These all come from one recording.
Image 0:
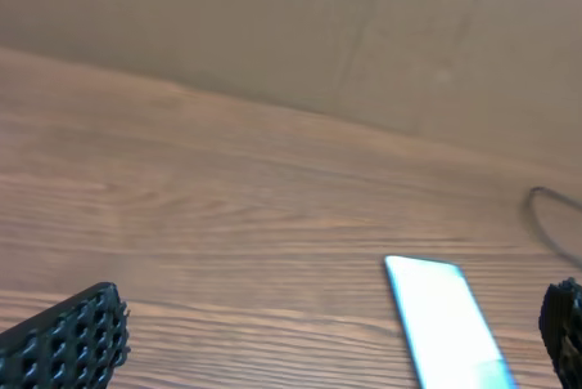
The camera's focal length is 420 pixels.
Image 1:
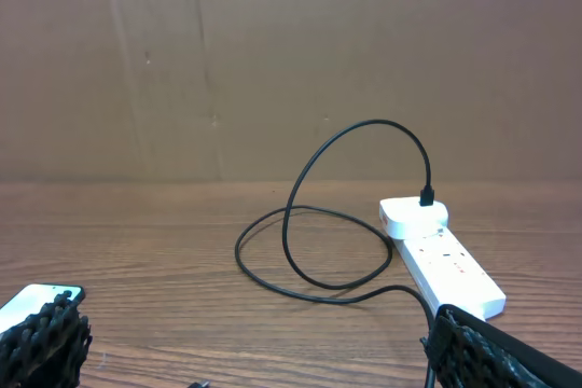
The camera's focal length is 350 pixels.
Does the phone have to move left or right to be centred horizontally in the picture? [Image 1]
right
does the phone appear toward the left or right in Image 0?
right
